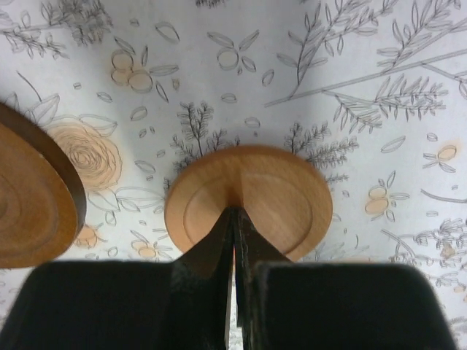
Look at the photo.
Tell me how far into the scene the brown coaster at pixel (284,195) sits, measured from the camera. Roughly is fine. Roughly 144 millimeters from the viewpoint.
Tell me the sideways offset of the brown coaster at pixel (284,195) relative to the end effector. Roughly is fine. Probably 25 millimeters right.
